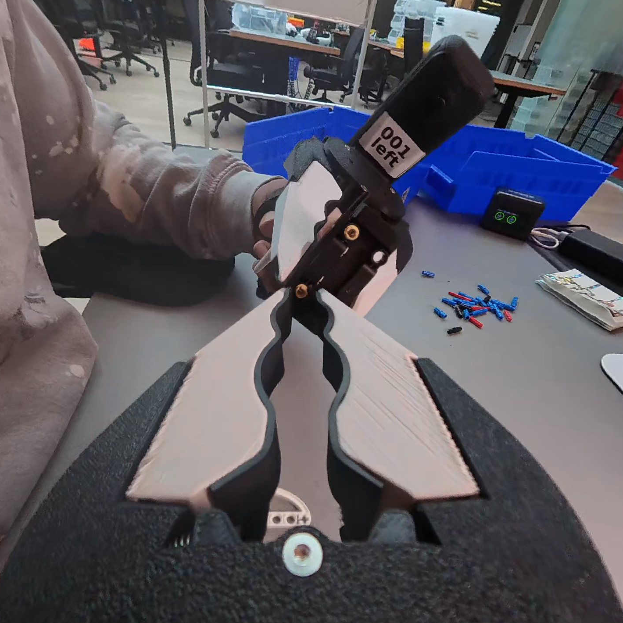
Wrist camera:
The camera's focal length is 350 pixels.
1. Of the surface at x=331, y=10 and the surface at x=591, y=383, which lies nearer to the camera?
surface at x=591, y=383
2. Is the distance from the camera to the surface at x=125, y=374 greater than the distance to the surface at x=65, y=10?
No
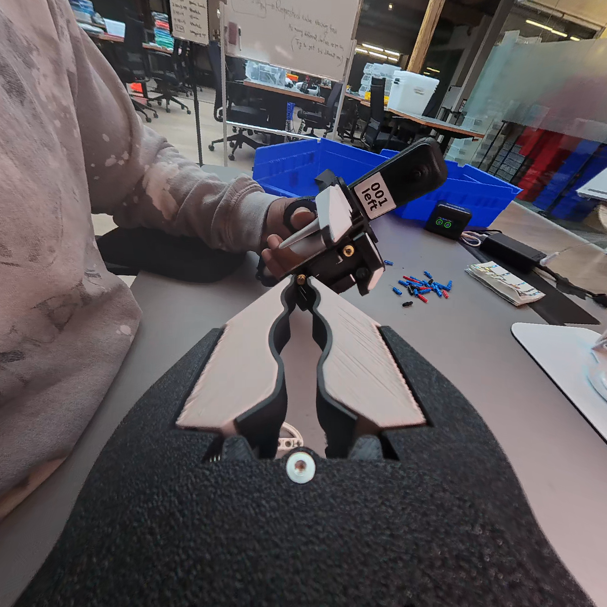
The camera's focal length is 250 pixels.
3. Of the surface at x=332, y=213 and the surface at x=547, y=494, which lies nearer to the camera?
surface at x=332, y=213
4. Is the distance from the camera to the surface at x=246, y=135 greater than the distance to the surface at x=107, y=380?
Yes
